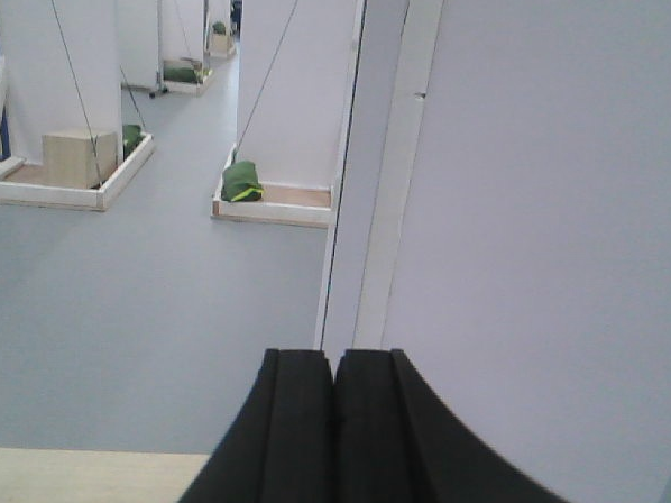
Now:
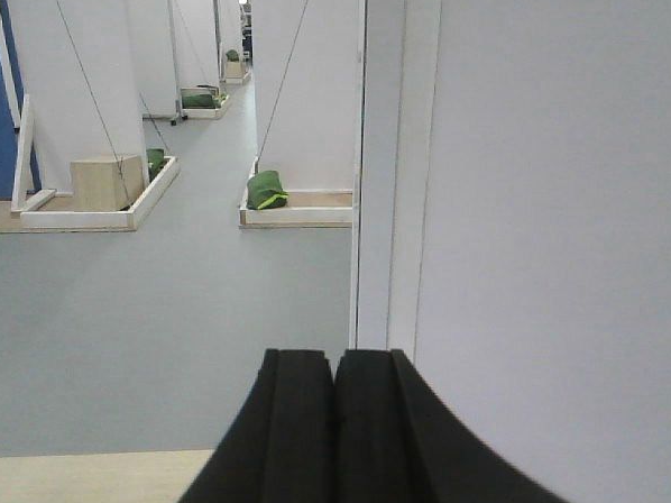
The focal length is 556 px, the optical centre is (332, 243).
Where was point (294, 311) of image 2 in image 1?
[258, 311]
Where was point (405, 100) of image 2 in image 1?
[381, 196]
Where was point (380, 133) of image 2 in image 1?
[354, 225]
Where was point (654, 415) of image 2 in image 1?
[584, 486]
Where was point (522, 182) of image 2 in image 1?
[483, 274]
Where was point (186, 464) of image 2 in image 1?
[138, 466]
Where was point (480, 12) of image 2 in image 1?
[459, 122]
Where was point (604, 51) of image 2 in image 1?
[570, 166]
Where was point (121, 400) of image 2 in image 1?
[77, 391]
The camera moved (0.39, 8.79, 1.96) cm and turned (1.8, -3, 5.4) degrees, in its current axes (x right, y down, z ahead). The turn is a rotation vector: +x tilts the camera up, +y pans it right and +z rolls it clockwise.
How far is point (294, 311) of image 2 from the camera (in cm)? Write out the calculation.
Same point in image 1: (258, 311)
Lens distortion: small
Corrected for the turn = (258, 311) rotated by (-1.8, 3, -5.4) degrees = (295, 334)
Shift in y = 334 - 311 = 23 px
Pixels from centre = 334 - 243 = 91 px
Depth = (focal length * move down - pixels from centre * move ahead) / shift = (556 * 8.79 - 91 * 1.96) / 23 = (4887.24 - 178.36) / 23 = 4708.88 / 23 = 204.7 cm
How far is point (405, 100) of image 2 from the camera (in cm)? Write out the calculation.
Same point in image 1: (381, 196)
Lens distortion: small
Corrected for the turn = (381, 196) rotated by (-1.8, 3, -5.4) degrees = (406, 208)
Shift in y = 208 - 100 = 108 px
Pixels from centre = 208 - 243 = -35 px
Depth = (focal length * move down - pixels from centre * move ahead) / shift = (556 * 8.79 - (-35) * 1.96) / 108 = (4887.24 - (-68.6)) / 108 = 4955.84 / 108 = 45.9 cm
